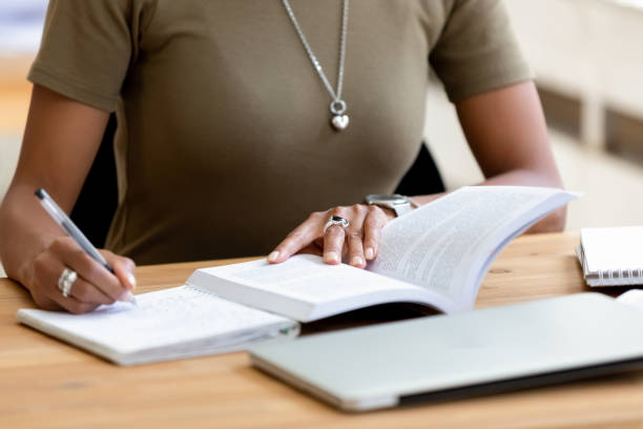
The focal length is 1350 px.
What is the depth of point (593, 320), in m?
1.003
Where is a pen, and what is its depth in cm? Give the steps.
Pixel: (73, 229)
Edge pixels: (36, 189), (136, 304)
Size in the image = √((136 − 36)² + (304 − 189)²) = 152 px
True size ≈ 12.5 cm
Distance = focal length × true size / size in the image = 1350 × 12.5 / 152 = 111.0 cm
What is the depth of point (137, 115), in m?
1.649
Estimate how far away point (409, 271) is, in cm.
117.9
